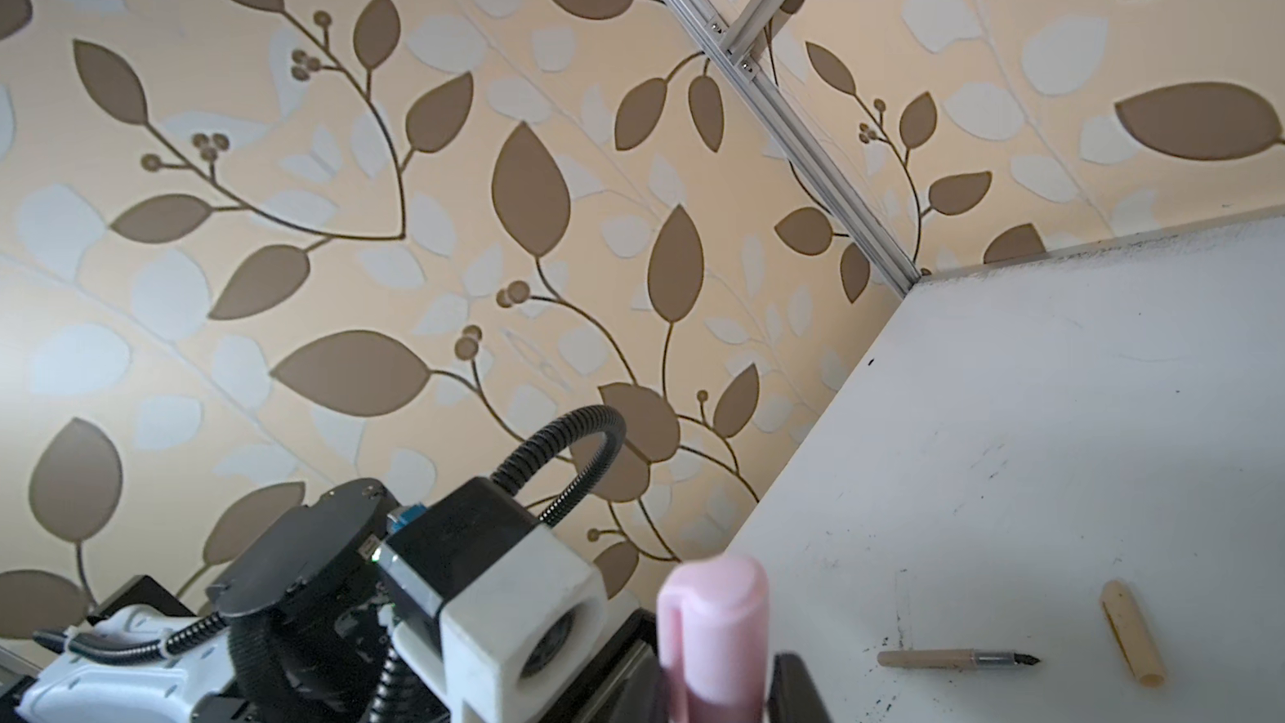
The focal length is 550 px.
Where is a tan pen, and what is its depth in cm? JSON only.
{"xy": [894, 658], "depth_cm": 42.5}
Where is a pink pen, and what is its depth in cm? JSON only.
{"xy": [715, 594], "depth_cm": 8.8}
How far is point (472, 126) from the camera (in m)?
0.680
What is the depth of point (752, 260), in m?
0.820
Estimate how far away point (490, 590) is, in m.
0.123
